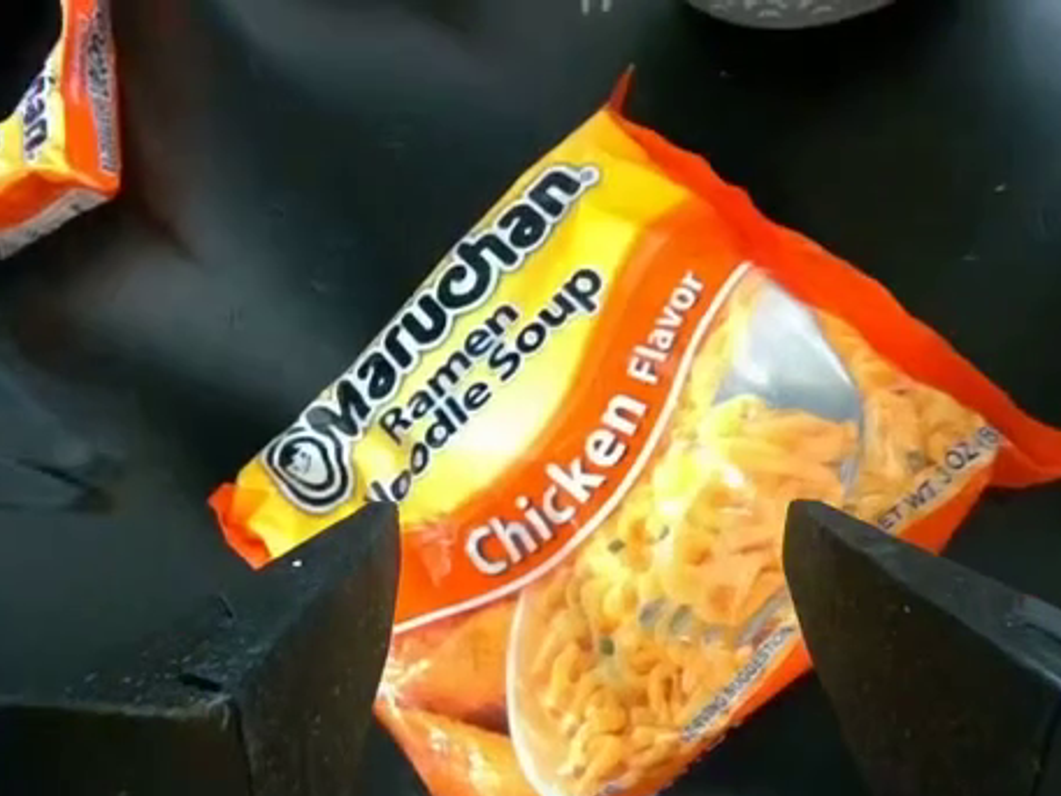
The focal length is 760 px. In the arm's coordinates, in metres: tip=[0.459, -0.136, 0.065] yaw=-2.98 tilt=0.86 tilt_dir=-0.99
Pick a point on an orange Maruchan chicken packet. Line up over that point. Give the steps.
Orange Maruchan chicken packet: at (660, 442)
Spot straight below the gripper: (669, 578)
Offset right in the image ≈ 0.001 m
Offset up in the image ≈ 0.024 m
Image right, in the arm's axes = (cos(yaw), sin(yaw)) = (cos(-2.98), sin(-2.98)) = (-0.987, -0.161)
Image up, in the arm's axes = (-sin(yaw), cos(yaw)) = (0.161, -0.987)
Move = offset right × image right + offset up × image up = 0.001 × (-0.987, -0.161) + 0.024 × (0.161, -0.987) = (0.003, -0.024) m
Target = tip + move = (0.459, -0.136) + (0.003, -0.024) = (0.462, -0.160) m
Distance to move = √(0.003² + (-0.024)²) = 0.024 m
Lined up before moving (within 0.02 m)? 0.024 ≥ 0.02, so no
